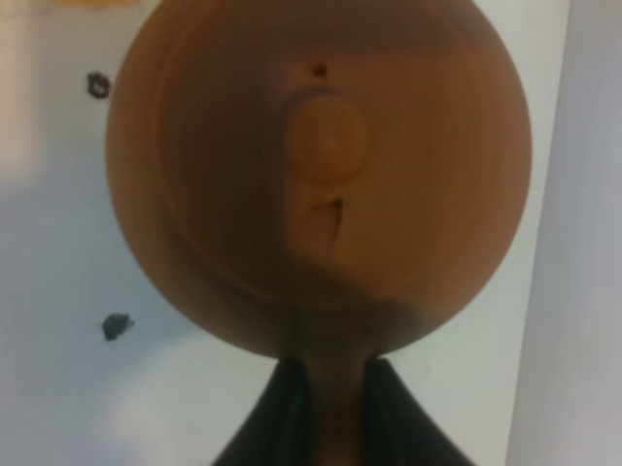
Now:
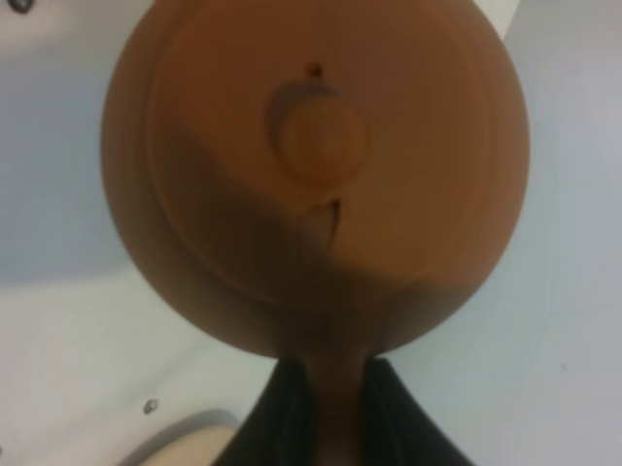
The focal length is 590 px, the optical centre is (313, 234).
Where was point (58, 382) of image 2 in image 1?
[224, 407]
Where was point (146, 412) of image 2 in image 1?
hidden
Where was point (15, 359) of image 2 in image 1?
[181, 393]
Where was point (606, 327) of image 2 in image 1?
out of view
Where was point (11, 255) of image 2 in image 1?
[153, 303]
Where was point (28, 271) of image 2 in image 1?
[171, 314]
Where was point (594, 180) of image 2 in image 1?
out of view
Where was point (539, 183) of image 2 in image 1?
out of view
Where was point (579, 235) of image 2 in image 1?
out of view
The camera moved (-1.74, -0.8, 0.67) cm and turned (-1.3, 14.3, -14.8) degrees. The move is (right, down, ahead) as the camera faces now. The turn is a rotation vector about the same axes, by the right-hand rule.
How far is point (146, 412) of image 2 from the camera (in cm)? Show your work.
Same point in image 1: hidden, so can't triangulate
Depth ≈ 26.6 cm
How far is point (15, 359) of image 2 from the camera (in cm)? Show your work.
Same point in image 1: (181, 393)
Lens distortion: small
Without the rotation = (181, 393) rotated by (1.3, -14.3, 14.8) degrees = (-24, 331)
Disparity in x = -24 - 15 = -39 px
Pixels from centre = -24 - 313 = -337 px
Depth = (focal length * move right - pixels from centre * move ahead) / disparity = (590 * (-1.74) - (-337) * 0.67) / (-39) = (-1026.6 - (-225.79)) / (-39) = -800.81 / (-39) = 20.5 cm
